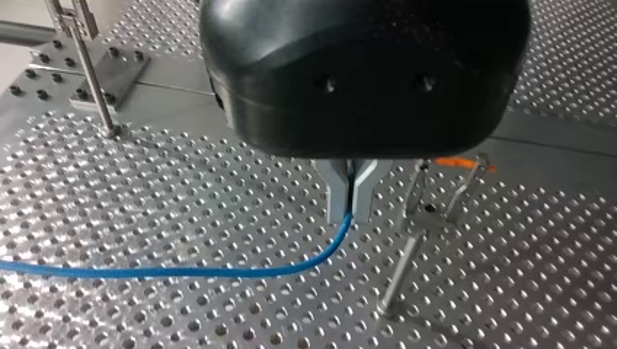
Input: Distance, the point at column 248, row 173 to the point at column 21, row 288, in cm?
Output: It comes to 20.1 cm.
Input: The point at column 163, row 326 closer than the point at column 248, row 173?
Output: Yes
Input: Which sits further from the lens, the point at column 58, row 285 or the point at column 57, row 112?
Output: The point at column 57, row 112 is the more distant one.
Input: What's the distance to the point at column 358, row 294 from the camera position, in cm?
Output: Around 34.9 cm.
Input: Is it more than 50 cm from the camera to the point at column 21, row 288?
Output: No
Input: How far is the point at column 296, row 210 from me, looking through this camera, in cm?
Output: 40.2 cm from the camera.
